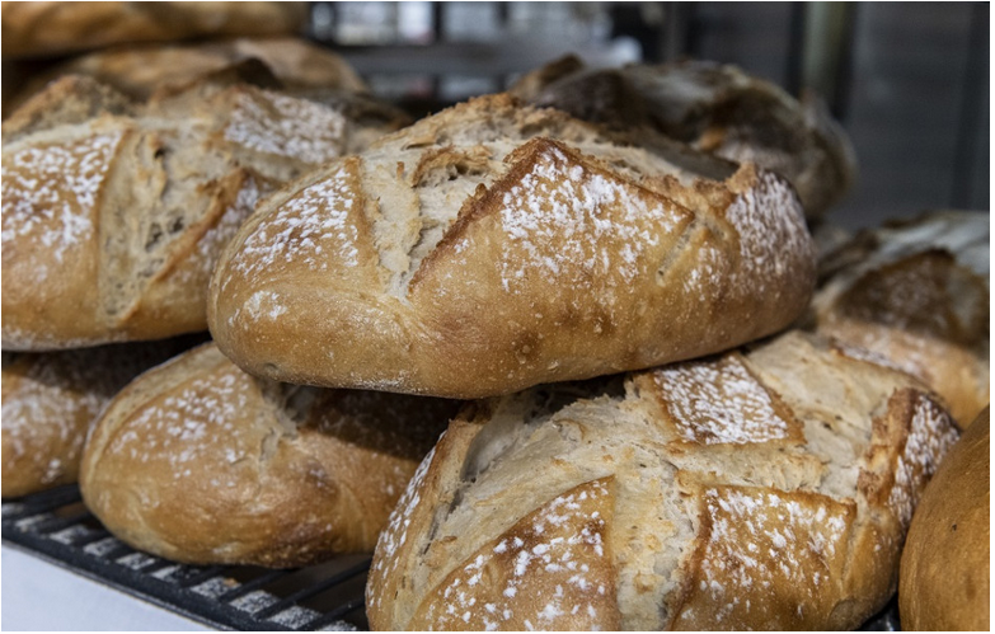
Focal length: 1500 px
The distance from the camera to the round loaf of bread @ <508, 258> is 58 cm.
The range from the camera to the spot at <746, 226> is 66 cm.
Along the camera's viewing axis, the spot at <765, 456> is 60 cm out.
The image puts the spot at <244, 117> at a depth of 78 cm.
